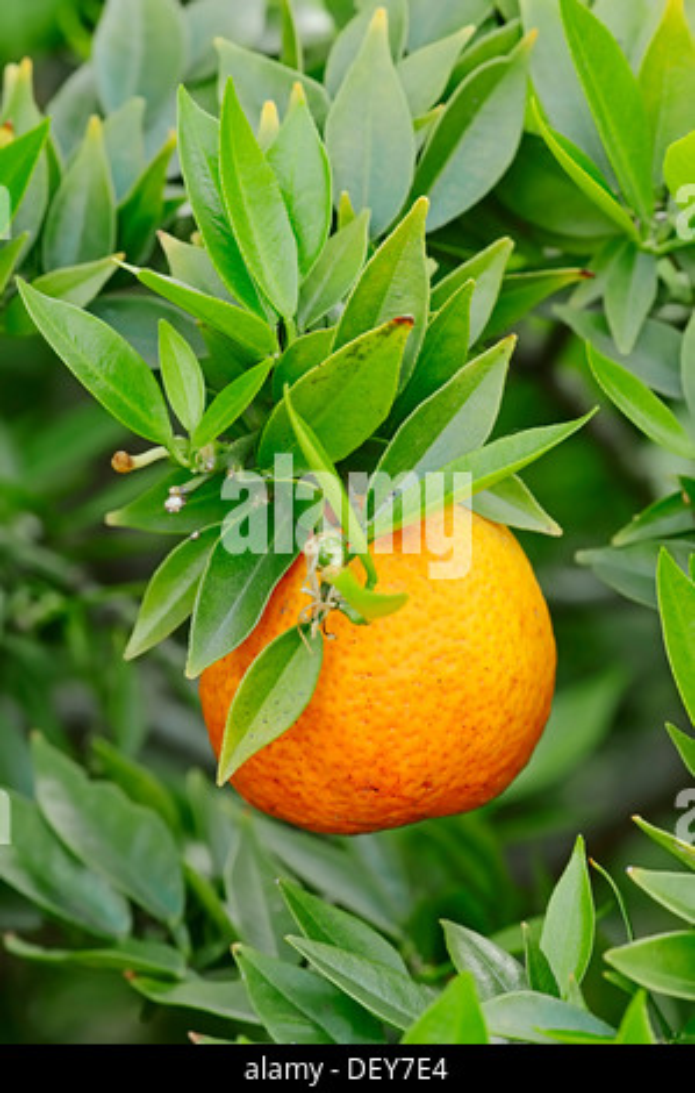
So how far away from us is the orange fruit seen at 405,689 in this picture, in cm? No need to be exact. 36 centimeters, roughly.
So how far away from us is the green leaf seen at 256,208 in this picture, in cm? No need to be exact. 36 centimeters, roughly.
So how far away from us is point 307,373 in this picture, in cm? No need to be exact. 35 centimeters, roughly.
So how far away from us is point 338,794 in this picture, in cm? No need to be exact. 37 centimeters, roughly.
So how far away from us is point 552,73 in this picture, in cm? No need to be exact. 41 centimeters, roughly.
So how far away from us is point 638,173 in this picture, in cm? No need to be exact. 40 centimeters, roughly.
